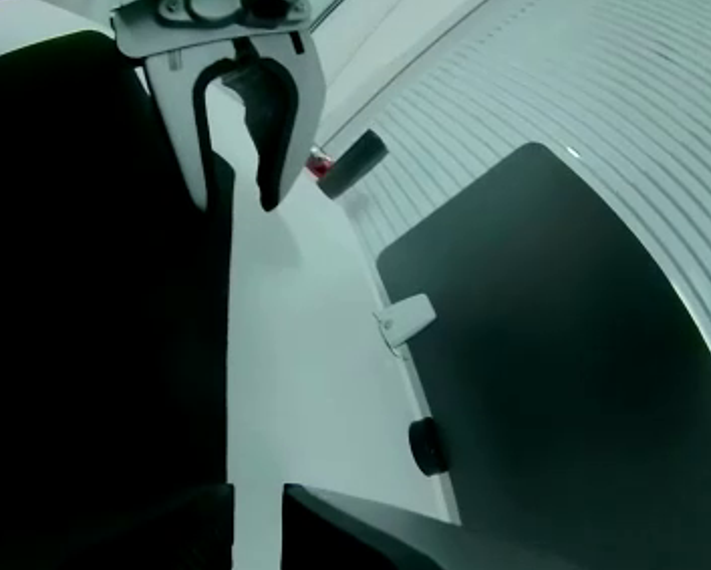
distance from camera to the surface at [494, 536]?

20.1 cm.

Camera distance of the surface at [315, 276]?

28.8 cm.

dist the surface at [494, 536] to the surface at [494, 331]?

17.4 cm.

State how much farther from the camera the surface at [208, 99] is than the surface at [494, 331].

9.7 cm.

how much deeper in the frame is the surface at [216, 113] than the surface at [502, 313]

8.1 cm.

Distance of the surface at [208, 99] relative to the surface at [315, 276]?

32.1 cm.

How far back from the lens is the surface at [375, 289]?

39.8 cm.

